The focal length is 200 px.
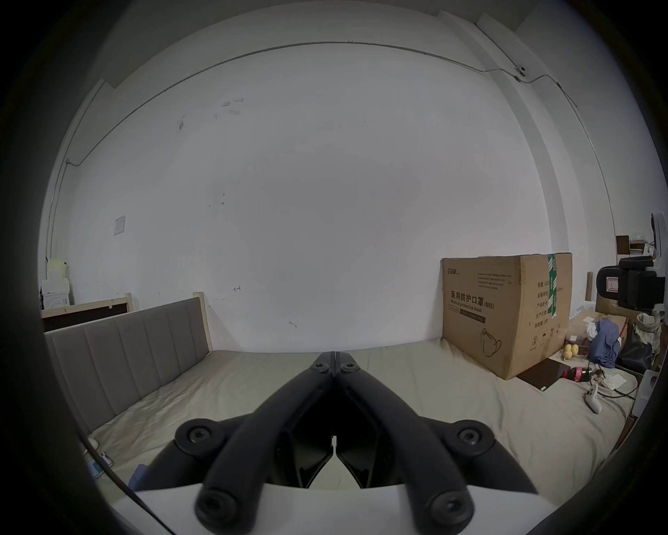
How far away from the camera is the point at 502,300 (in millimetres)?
598

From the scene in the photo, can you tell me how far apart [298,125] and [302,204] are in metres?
0.595

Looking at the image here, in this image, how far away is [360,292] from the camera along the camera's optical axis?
1.115m

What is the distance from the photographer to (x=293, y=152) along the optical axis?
1099 mm

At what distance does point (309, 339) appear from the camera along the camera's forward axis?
111.5cm

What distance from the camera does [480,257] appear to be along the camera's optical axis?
2.429ft

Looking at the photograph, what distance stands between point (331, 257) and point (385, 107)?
1167 mm

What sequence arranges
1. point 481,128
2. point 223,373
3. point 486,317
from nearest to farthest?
point 486,317, point 223,373, point 481,128

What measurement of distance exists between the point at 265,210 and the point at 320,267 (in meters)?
0.477

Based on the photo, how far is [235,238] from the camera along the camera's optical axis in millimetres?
1106

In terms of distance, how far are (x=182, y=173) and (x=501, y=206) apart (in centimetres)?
241.8

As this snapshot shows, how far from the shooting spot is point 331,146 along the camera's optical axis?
3.603 ft

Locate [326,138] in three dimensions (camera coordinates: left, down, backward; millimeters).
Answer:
(51, -836, -1097)

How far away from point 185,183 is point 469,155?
2.102 meters

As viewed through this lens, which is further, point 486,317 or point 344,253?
point 344,253

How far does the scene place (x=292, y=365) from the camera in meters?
0.926

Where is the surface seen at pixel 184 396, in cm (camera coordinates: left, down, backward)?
(62.2, 53.1, -54.2)

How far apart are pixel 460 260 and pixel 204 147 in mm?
1869

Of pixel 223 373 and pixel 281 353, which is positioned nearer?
pixel 223 373

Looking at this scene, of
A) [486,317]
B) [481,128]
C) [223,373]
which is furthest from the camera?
[481,128]

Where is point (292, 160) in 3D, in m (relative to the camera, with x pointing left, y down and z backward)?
(0.263, -0.676, -1.100)

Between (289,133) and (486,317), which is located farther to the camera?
(289,133)

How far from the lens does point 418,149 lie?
1.094 metres
